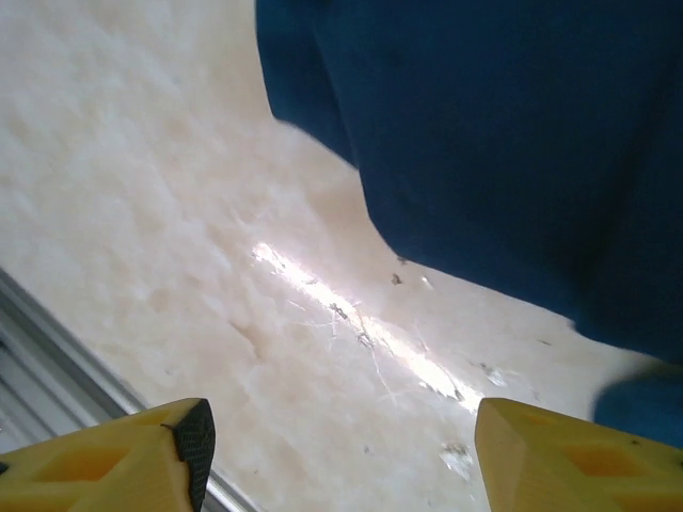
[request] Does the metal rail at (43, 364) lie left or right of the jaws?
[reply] left
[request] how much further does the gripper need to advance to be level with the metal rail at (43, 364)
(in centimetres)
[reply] 15.9
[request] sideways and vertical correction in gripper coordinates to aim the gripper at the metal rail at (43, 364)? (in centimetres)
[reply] left: 20.6, down: 11.7
